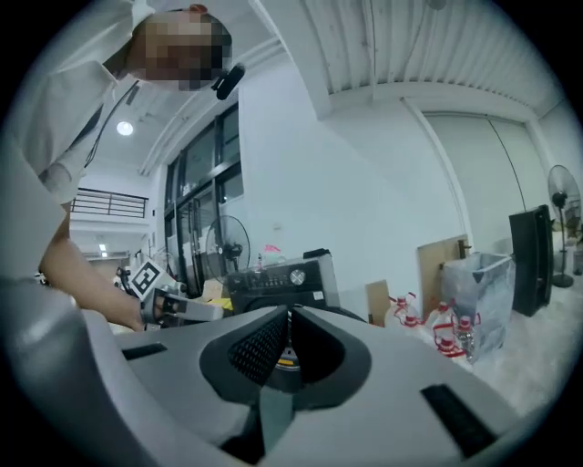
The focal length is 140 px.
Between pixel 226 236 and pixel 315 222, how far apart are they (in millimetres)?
1712

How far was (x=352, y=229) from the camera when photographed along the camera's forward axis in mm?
1276

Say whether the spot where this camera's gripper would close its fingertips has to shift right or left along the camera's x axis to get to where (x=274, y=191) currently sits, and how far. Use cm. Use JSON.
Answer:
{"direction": "left", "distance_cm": 19.0}

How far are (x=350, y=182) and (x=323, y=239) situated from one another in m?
0.644

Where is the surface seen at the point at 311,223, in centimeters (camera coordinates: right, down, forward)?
(21.2, -12.7, 143.2)

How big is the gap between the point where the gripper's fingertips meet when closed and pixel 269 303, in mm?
660

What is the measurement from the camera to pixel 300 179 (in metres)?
1.480

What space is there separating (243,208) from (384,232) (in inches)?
80.15

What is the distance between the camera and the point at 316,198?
1410 millimetres

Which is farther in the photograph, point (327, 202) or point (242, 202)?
point (242, 202)

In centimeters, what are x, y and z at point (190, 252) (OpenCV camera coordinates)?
(-233.5, 37.8, 276.9)

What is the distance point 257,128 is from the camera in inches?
68.20

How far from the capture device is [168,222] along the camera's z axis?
11.316 feet

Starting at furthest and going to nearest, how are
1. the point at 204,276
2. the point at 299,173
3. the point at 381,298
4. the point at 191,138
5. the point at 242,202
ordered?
the point at 191,138 → the point at 204,276 → the point at 242,202 → the point at 299,173 → the point at 381,298

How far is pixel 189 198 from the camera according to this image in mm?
2794

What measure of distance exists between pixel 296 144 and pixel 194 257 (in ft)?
9.819

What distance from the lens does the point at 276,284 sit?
2.178 feet

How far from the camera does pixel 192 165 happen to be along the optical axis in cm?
303.0

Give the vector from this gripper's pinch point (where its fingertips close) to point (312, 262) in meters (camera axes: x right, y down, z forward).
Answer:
(0.106, 0.066, 0.504)

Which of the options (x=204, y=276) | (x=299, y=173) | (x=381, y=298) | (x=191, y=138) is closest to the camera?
(x=381, y=298)

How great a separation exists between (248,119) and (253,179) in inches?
46.61

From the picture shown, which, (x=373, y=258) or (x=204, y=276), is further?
(x=204, y=276)

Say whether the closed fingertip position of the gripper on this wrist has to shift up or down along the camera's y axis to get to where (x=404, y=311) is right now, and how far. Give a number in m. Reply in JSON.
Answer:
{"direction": "down", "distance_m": 0.411}

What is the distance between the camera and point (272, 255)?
864 millimetres

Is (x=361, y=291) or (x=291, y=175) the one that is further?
(x=291, y=175)

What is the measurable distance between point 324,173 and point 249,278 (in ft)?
4.158

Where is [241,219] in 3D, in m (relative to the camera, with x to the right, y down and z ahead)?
(-0.822, -0.277, 2.207)
